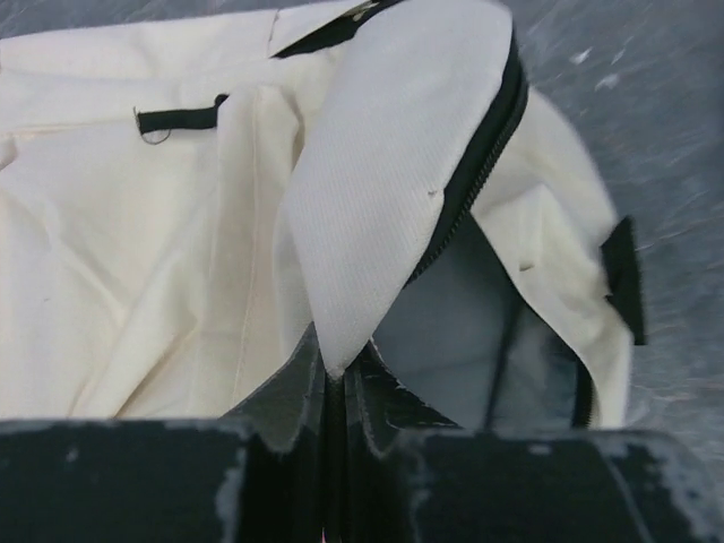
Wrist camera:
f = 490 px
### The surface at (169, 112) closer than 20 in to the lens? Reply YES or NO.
YES

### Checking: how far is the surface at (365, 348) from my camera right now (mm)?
117

